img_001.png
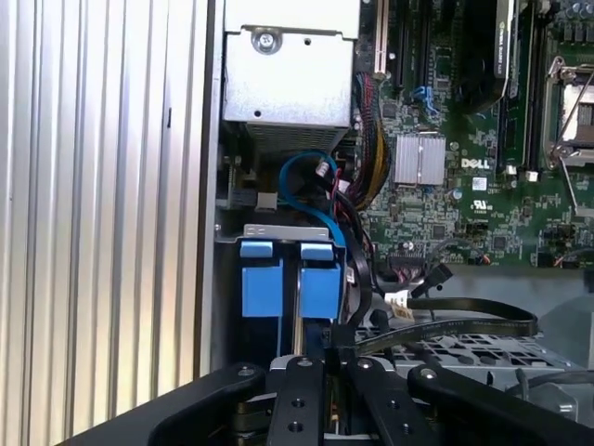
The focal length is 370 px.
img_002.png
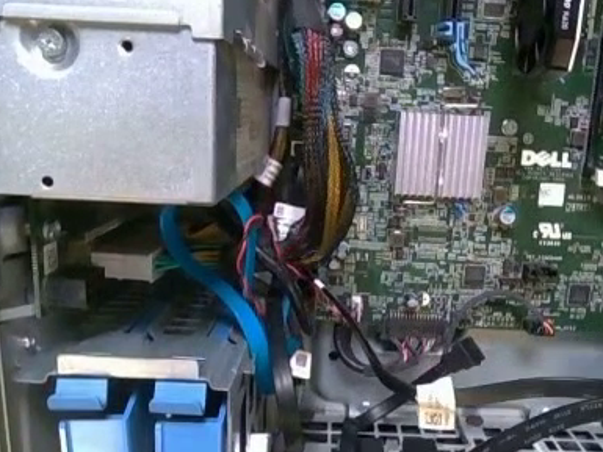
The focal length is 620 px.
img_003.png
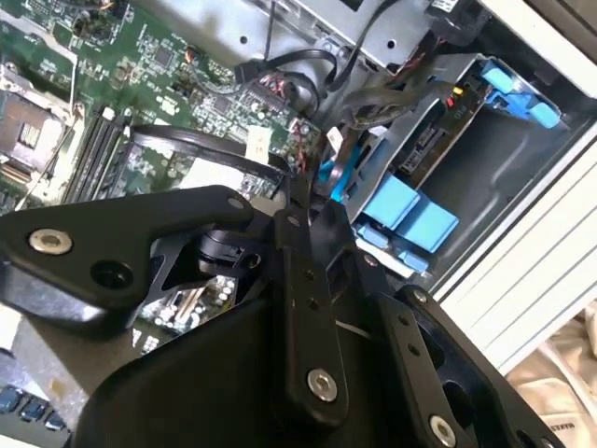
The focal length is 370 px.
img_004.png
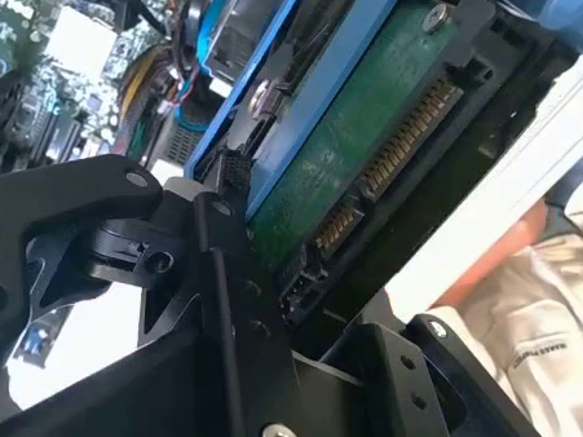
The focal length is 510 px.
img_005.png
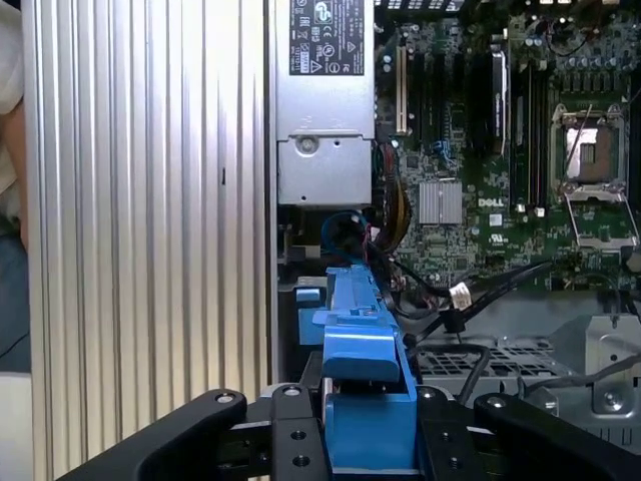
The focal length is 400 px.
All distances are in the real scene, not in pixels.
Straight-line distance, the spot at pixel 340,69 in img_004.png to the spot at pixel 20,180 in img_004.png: 71 mm.
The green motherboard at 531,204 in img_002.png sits 312 mm from the camera.
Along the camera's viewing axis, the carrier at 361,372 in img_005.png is 109 mm out.
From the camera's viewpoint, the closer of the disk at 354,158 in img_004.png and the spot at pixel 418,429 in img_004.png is the spot at pixel 418,429 in img_004.png.
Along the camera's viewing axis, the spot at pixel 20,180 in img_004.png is 84 mm out.
